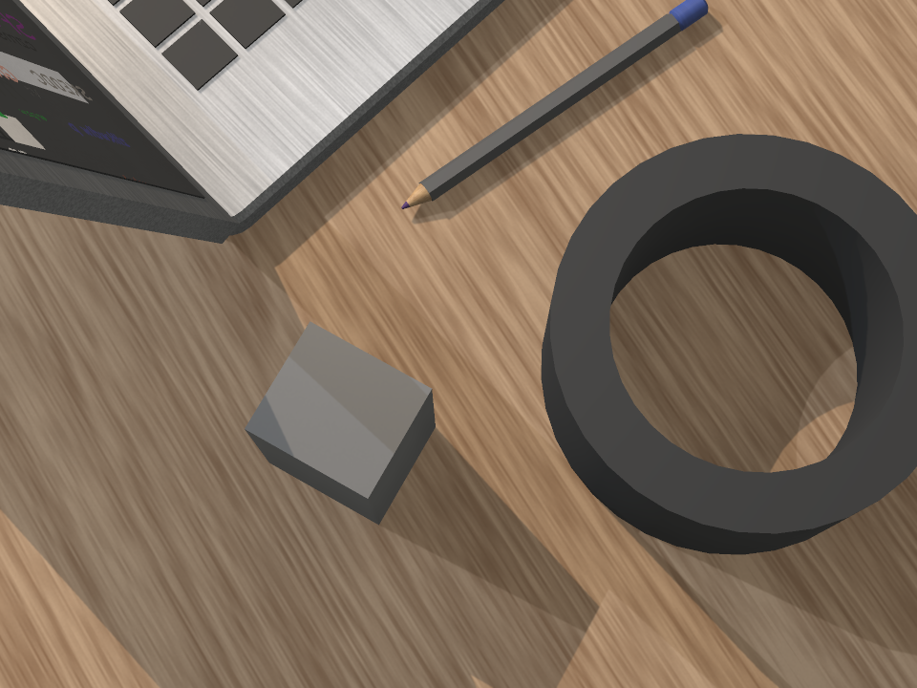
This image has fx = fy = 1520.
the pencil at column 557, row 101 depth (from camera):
0.454 m.
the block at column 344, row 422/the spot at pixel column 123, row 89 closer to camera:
The block at column 344, row 422.
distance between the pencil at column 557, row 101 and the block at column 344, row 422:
0.129 m.
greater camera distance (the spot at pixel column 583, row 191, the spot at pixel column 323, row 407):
The spot at pixel column 583, row 191.
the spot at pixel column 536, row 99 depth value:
0.462 m.
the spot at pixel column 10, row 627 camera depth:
0.424 m.
